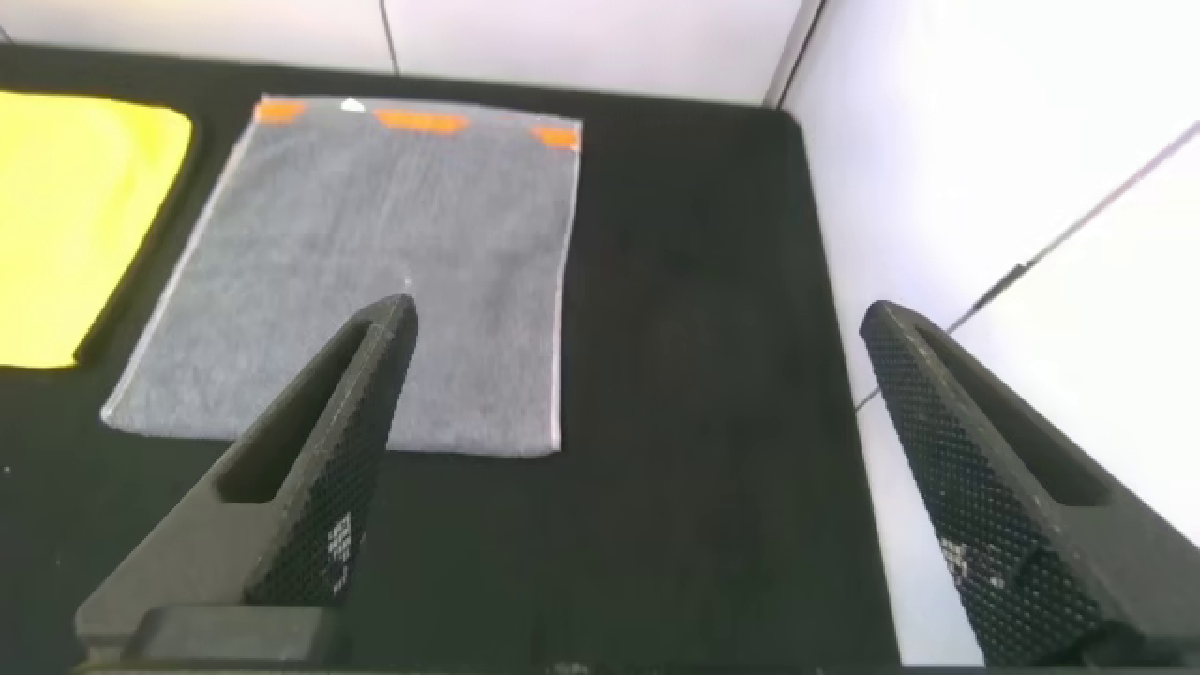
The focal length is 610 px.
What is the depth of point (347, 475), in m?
0.091
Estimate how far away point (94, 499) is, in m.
0.410
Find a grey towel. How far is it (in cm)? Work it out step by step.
Position in the image: (357, 272)
Edges: (178, 260), (563, 288)
Apparent size = √((563 − 178)² + (288 − 260)²) = 386 px
Actual size ≈ 32.5 cm
Depth = focal length × actual size ÷ apparent size = 610 × 32.5 ÷ 386 = 51.4 cm
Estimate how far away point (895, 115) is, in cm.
46.2
